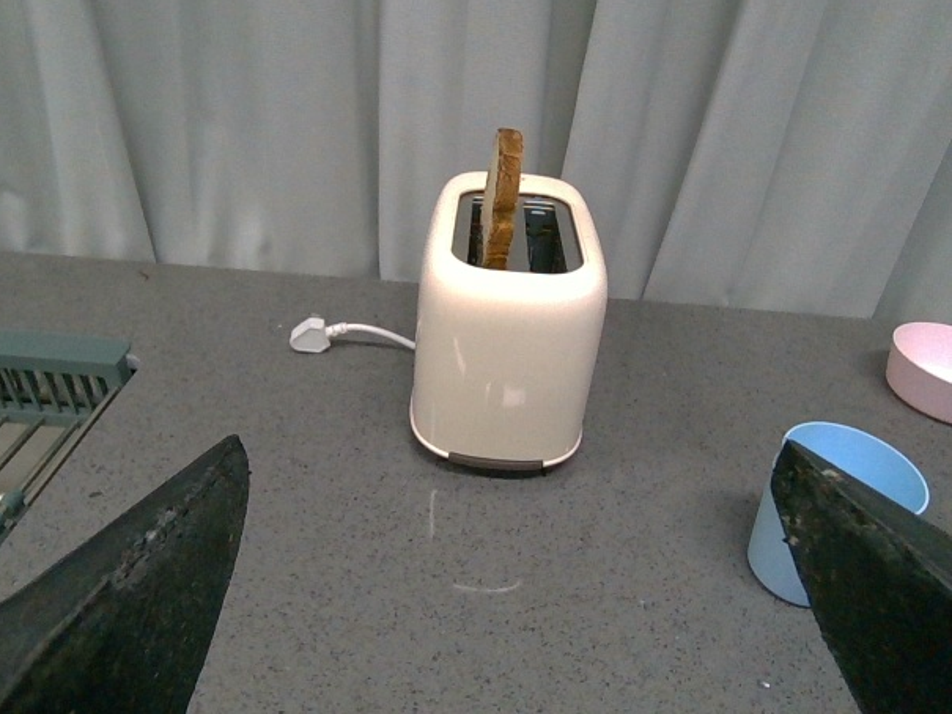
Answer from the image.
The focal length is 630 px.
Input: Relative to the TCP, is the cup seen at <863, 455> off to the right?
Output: Yes.
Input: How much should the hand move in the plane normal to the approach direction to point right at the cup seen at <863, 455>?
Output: Right: 25.8 cm, then down: 19.5 cm.
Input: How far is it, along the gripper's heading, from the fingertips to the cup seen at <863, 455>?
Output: Roughly 23.2 cm.
